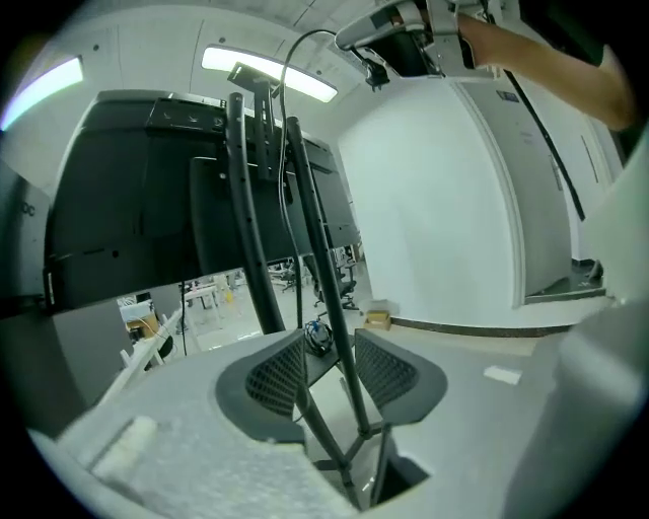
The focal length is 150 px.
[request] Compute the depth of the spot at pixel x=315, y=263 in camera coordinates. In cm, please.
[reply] 43.8 centimetres.
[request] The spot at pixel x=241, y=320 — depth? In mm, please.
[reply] 2498 millimetres.
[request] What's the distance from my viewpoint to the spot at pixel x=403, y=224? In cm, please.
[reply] 132.5 centimetres.
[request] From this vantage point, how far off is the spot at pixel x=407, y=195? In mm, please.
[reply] 1234 millimetres.
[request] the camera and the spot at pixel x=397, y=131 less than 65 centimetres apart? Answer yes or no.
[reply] No.
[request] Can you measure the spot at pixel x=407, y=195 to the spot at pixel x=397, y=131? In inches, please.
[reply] 25.4 inches.
